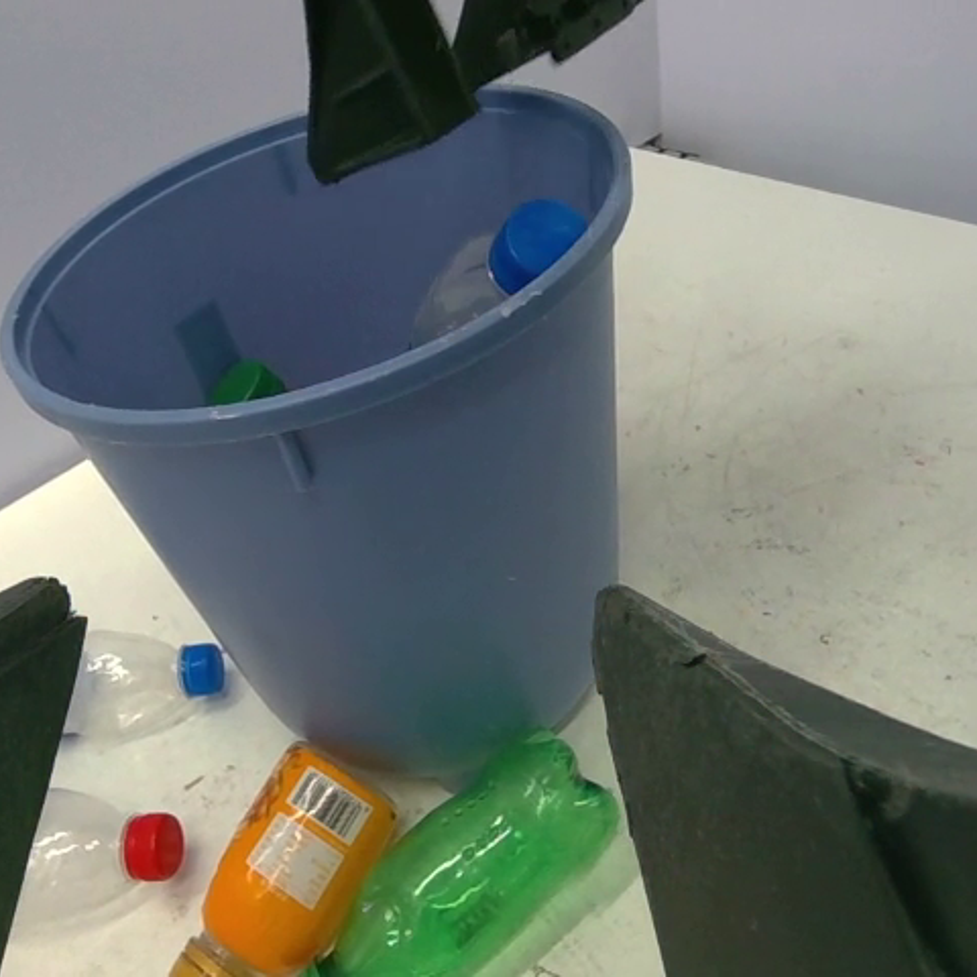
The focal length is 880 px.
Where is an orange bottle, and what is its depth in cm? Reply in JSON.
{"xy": [312, 835], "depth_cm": 38.7}
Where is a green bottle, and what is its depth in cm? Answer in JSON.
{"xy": [518, 835], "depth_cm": 37.6}
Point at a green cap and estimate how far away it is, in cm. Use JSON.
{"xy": [253, 375], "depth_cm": 45.1}
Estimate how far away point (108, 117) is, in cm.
65.0
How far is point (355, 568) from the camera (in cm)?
30.6
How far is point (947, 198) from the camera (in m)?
0.74
